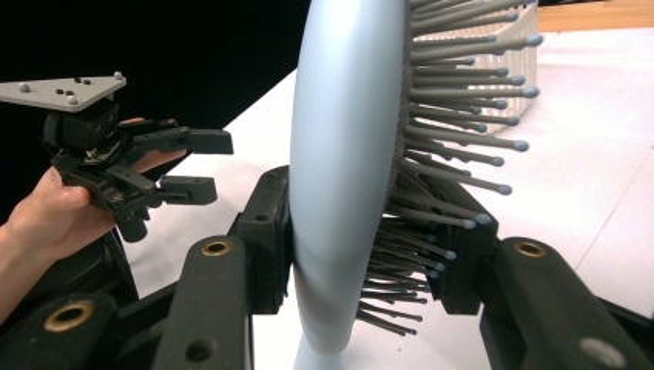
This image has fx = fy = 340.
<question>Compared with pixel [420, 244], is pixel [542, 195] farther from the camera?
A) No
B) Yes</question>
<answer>B</answer>
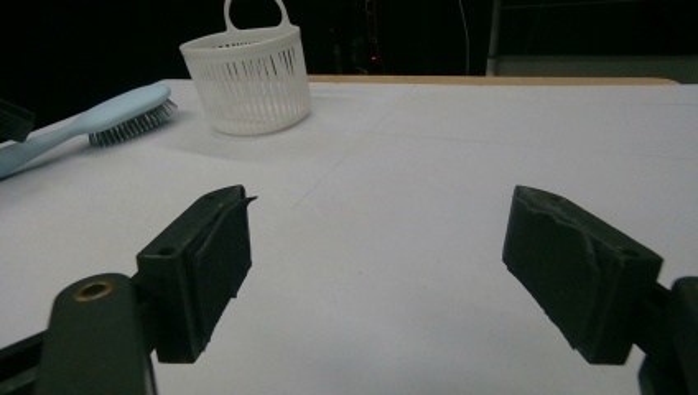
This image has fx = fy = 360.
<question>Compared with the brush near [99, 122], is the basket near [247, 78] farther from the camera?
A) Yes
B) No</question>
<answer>B</answer>
